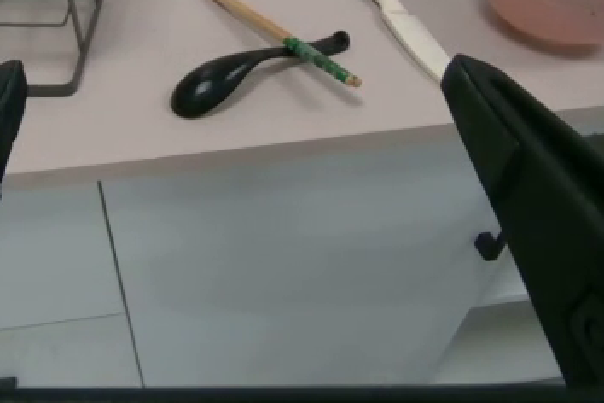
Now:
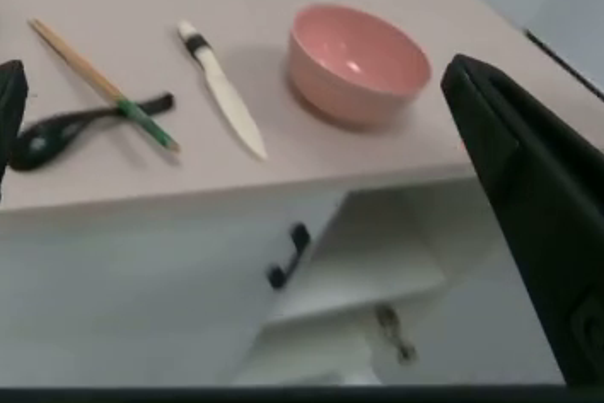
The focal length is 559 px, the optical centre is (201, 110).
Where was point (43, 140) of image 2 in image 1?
[210, 85]
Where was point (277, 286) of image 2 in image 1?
[489, 259]
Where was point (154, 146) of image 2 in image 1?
[329, 84]
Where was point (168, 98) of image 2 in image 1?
[340, 35]
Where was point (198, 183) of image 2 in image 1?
[384, 122]
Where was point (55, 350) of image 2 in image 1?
[236, 321]
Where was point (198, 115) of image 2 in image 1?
[378, 50]
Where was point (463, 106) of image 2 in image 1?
on the gripper
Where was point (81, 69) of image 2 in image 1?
[242, 15]
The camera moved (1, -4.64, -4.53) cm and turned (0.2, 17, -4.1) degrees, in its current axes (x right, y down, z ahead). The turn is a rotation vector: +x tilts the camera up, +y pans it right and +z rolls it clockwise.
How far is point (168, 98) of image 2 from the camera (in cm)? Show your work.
Match in image 1: (340, 35)
Lens distortion: small
Corrected for the turn = (340, 35) rotated by (-0.2, -17, 4.1) degrees = (176, 43)
Parallax in y = 43 - 98 = -55 px
Pixels from centre = 43 - 110 = -67 px
Depth = (focal length * move down - pixels from centre * move ahead) / parallax = (559 * (-4.64) - (-67) * (-4.53)) / (-55) = (-2593.76 - 303.51) / (-55) = -2897.27 / (-55) = 52.7 cm
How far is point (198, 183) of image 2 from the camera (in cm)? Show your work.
Match in image 1: (384, 122)
Lens distortion: small
Corrected for the turn = (384, 122) rotated by (-0.2, -17, 4.1) degrees = (211, 130)
Parallax in y = 130 - 183 = -53 px
Pixels from centre = 130 - 110 = 20 px
Depth = (focal length * move down - pixels from centre * move ahead) / parallax = (559 * (-4.64) - 20 * (-4.53)) / (-53) = (-2593.76 - (-90.6)) / (-53) = -2503.16 / (-53) = 47.2 cm
